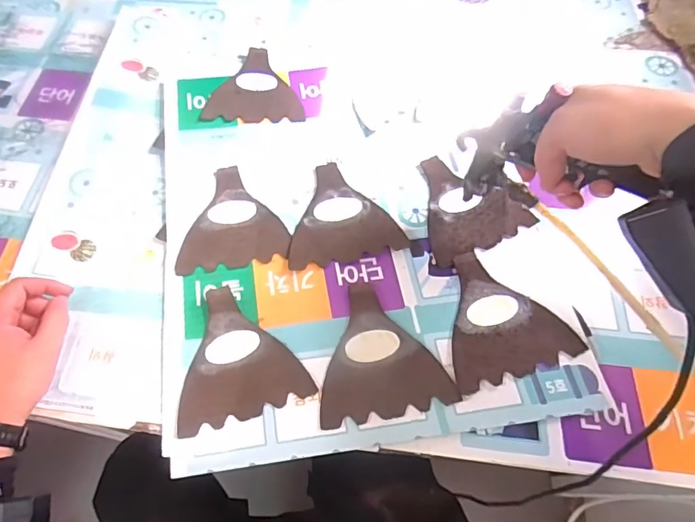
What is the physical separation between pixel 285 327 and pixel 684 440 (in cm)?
35.3

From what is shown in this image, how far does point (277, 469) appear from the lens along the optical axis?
70.7 centimetres

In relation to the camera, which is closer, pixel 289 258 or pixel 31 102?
pixel 289 258

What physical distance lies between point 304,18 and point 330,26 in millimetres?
41

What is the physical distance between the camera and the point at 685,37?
0.608 metres

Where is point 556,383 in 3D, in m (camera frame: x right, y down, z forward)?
(0.181, 0.107, 0.420)

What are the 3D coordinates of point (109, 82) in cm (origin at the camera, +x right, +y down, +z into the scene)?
(-29.2, -21.8, 53.3)

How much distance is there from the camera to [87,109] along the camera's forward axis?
20.31 inches

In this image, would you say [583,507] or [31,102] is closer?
[31,102]

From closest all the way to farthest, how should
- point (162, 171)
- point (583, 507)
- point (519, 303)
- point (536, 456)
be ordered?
point (536, 456) → point (519, 303) → point (162, 171) → point (583, 507)

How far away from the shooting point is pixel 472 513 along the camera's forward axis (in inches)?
37.91

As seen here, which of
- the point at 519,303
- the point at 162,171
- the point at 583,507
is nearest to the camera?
the point at 519,303

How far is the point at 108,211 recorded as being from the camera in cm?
47.7

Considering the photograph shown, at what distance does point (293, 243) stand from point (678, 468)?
1.241 feet

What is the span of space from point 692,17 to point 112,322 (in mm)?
787

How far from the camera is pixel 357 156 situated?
51.7 centimetres

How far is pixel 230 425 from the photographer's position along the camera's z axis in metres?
0.387

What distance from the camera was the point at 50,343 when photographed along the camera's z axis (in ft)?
1.247

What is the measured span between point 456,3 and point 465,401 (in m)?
0.540

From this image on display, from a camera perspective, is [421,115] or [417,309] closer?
[417,309]

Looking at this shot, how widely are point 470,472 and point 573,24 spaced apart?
79.7 centimetres

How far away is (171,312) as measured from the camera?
430 millimetres

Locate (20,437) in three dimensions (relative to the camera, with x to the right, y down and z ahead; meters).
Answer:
(-0.272, 0.147, 0.355)
